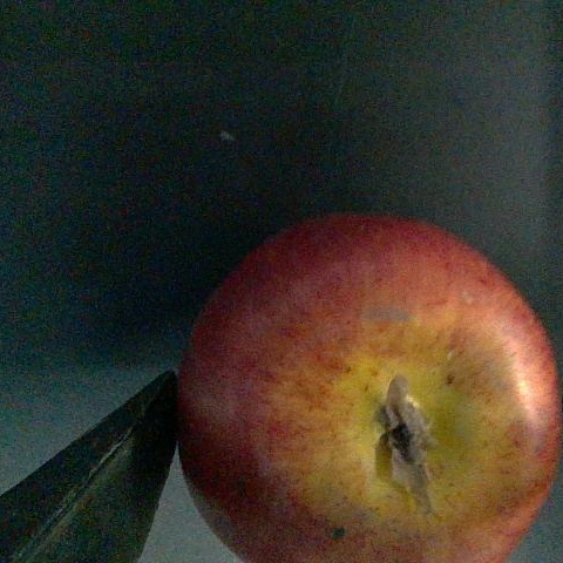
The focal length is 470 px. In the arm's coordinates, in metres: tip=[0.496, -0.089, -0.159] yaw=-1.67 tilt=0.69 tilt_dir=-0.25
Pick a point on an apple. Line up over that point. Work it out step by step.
Apple: pixel (368, 400)
Going straight down, the gripper lands at: (369, 391)
Error right in the picture ~ -0.006 m
Error up in the picture ~ 0.001 m
Picture right, in the arm's axes = (cos(yaw), sin(yaw)) = (cos(-1.67), sin(-1.67)) = (-0.099, -0.995)
Picture up, in the arm's axes = (-sin(yaw), cos(yaw)) = (0.995, -0.099)
Move = error right * picture right + error up * picture up = -0.006 * (-0.099, -0.995) + 0.001 * (0.995, -0.099) = (0.002, 0.006) m
Target = tip + move = (0.496, -0.089) + (0.002, 0.006) = (0.498, -0.083) m
Length of the move = sqrt(0.002**2 + 0.006**2) = 0.006 m
Lined up before moving (within 0.02 m)? 0.006 < 0.02, so yes
